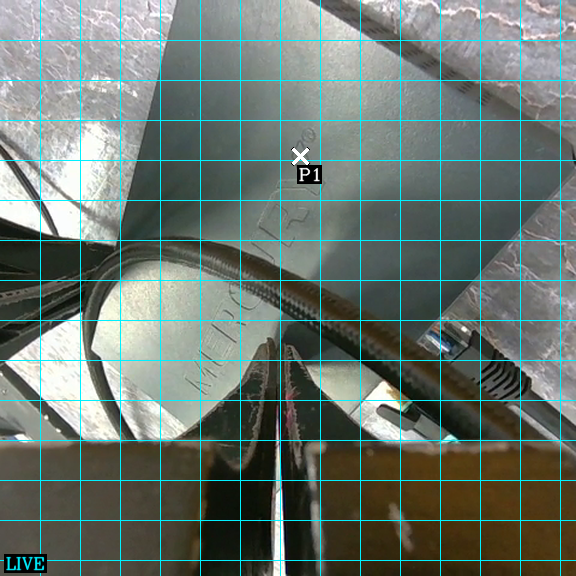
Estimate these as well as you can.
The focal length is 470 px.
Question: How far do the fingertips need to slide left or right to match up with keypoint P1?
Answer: 0.6 cm right.

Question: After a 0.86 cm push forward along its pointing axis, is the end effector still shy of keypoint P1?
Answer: Yes.

